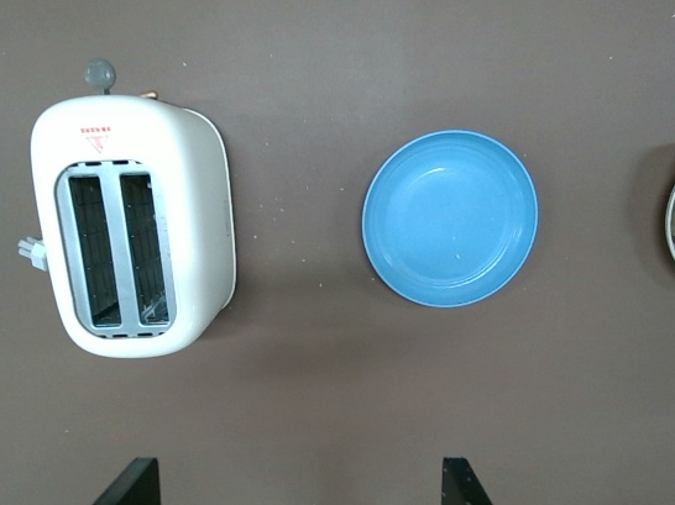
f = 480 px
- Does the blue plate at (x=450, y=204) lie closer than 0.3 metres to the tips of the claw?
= no
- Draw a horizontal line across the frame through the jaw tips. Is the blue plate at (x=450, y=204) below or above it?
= above
